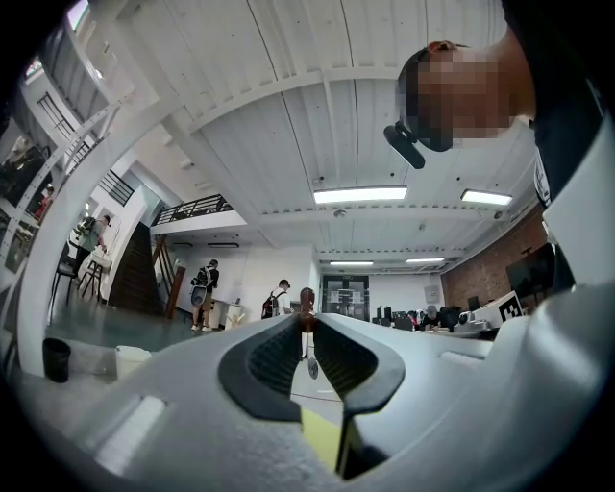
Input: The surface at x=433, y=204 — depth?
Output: 220.6 centimeters
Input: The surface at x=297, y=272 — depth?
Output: 378.3 centimeters
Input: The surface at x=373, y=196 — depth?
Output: 175.8 centimeters
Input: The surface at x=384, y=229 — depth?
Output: 319.1 centimeters
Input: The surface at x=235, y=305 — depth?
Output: 339.6 centimeters
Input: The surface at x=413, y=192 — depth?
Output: 208.8 centimeters
